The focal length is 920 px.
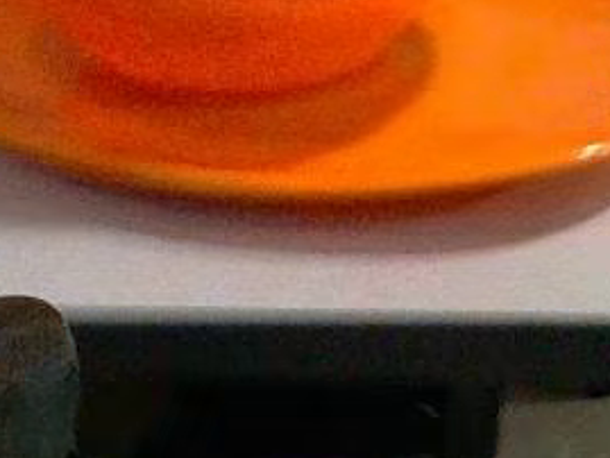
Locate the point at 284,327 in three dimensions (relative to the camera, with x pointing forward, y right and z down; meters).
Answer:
(0.183, -0.004, 0.020)

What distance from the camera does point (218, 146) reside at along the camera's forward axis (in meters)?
0.224

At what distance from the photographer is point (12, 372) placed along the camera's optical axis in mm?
80

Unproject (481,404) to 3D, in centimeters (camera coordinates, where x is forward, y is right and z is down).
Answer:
(103.6, 20.0, 20.0)

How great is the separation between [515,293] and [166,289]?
0.231ft

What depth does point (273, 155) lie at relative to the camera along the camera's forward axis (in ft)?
0.719

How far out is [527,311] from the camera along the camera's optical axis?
0.596ft

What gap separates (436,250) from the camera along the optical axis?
0.650ft

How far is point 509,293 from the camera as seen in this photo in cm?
18.5

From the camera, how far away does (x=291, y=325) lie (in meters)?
0.183

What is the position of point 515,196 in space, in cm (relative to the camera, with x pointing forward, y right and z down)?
(21.6, 4.9, -0.7)

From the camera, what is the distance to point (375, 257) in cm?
19.6

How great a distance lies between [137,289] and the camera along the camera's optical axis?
18.7cm

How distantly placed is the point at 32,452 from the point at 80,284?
0.353 ft
